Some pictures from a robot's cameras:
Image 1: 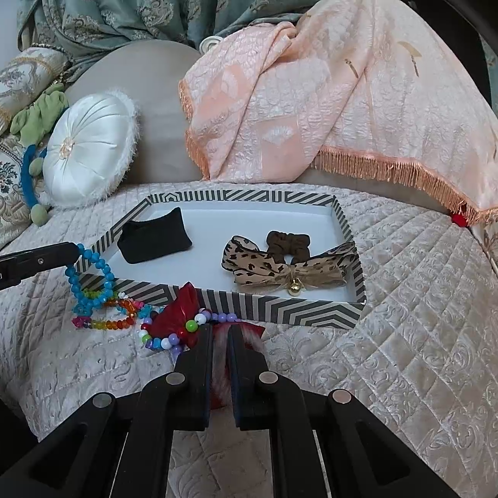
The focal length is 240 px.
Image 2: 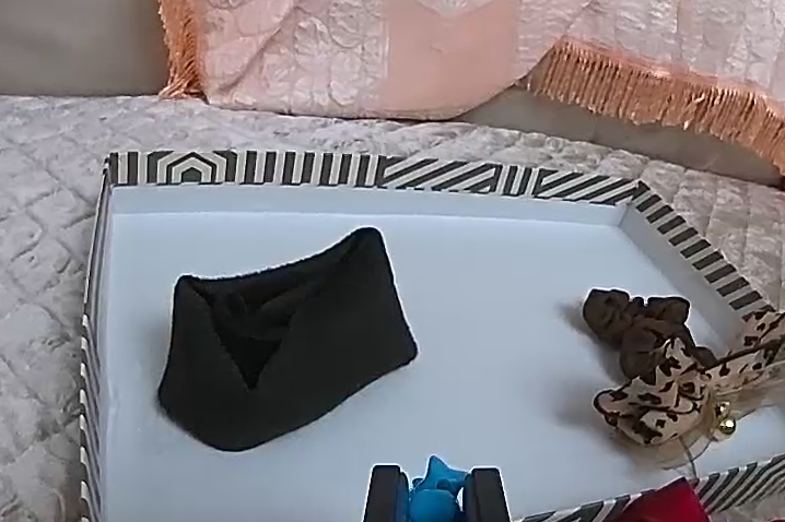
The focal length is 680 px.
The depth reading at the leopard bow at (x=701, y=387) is 11.3 inches.
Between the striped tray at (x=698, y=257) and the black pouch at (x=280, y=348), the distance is 10.7 inches.
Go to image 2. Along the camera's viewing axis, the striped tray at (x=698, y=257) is 15.0 inches out.
